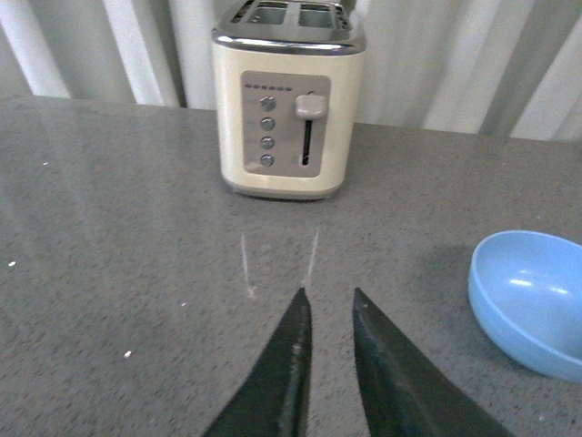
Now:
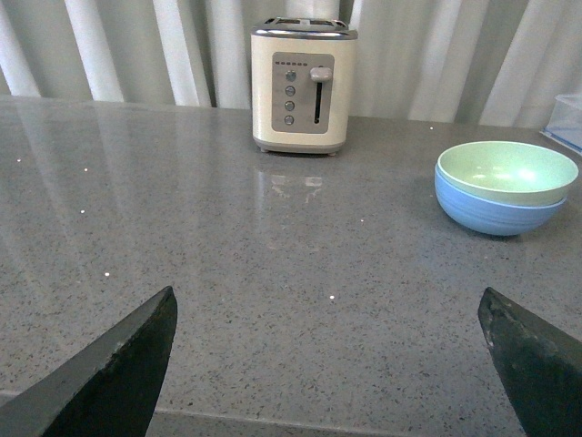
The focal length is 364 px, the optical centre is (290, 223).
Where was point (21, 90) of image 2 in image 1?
out of view
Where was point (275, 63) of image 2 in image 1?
[246, 86]
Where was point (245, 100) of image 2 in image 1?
hidden
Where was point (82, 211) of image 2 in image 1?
out of view
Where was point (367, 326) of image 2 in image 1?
out of view
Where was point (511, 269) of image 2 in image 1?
out of view
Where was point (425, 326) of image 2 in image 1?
out of view
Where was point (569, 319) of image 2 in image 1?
out of view
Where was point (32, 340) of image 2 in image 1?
out of view
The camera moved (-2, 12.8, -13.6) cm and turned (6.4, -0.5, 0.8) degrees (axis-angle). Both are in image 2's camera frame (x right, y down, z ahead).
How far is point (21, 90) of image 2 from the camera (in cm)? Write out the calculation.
In image 1: out of view, so can't triangulate
Depth ≈ 79.6 cm
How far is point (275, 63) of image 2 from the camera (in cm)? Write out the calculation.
In image 1: (246, 86)
Lens distortion: small
Without the rotation = (246, 86) rotated by (-6.4, 0.5, -0.8) degrees = (249, 131)
Shift in y = 131 - 63 = 68 px
Pixels from centre = 131 - 223 = -92 px
Depth = (focal length * move down - pixels from centre * move ahead) / shift = (364 * 12.8 - (-92) * (-13.6)) / 68 = (4659.2 - 1251.2) / 68 = 3408 / 68 = 50.1 cm
